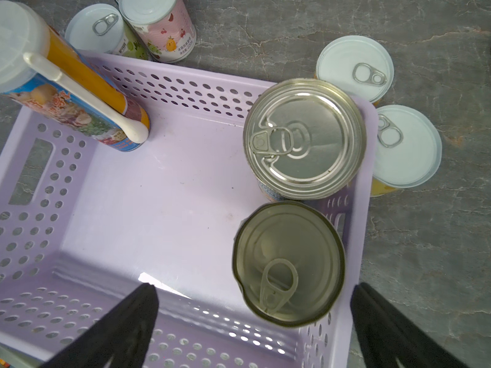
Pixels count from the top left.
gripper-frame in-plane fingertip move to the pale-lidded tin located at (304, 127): Right 3.6 cm, up 5.3 cm.
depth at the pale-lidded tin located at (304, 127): 14.7 cm.
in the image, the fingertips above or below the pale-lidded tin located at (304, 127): Below.
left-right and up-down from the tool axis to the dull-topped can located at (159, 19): Left 11.0 cm, up 13.6 cm.
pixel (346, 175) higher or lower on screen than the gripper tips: Higher.
